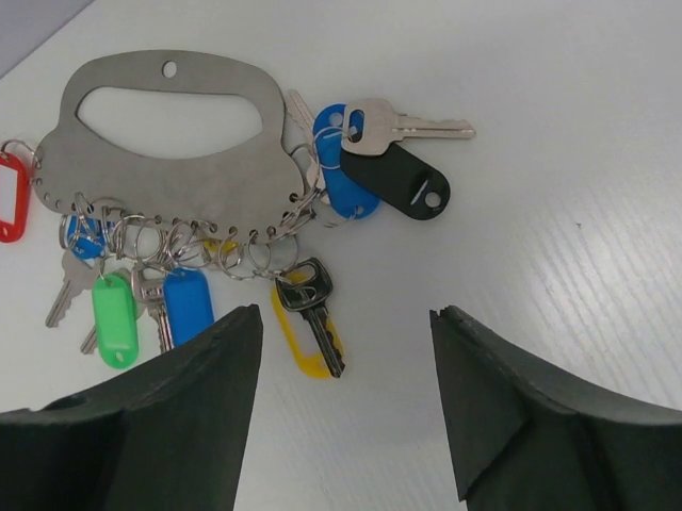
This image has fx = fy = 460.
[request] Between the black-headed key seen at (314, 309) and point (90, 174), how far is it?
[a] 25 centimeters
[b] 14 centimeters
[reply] b
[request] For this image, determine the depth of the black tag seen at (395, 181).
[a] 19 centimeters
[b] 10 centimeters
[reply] a
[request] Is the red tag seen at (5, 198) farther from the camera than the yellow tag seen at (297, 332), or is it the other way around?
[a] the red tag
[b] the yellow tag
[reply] a
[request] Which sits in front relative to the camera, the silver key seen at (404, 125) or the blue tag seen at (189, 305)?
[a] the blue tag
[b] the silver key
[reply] b
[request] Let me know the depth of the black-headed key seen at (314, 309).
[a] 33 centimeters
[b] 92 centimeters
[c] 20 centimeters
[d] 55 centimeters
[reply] c
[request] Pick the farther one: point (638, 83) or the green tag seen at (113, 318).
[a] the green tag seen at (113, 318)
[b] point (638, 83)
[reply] a
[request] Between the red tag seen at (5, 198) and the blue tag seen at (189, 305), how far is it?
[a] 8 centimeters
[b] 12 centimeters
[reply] b
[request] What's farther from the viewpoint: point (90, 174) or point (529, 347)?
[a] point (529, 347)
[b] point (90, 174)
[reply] b
